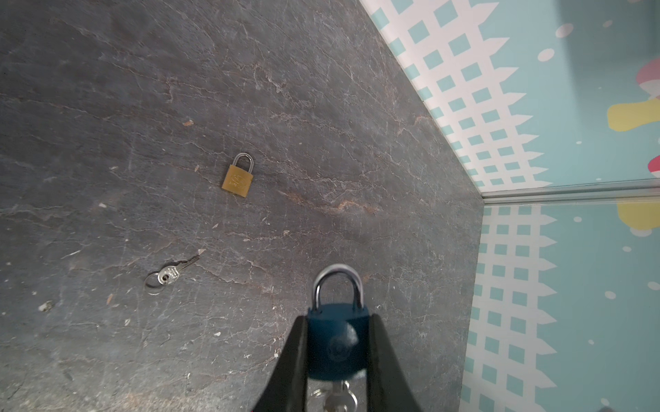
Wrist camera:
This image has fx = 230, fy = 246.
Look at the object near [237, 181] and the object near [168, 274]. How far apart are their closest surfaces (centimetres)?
6.2
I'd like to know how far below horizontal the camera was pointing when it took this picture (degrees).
51
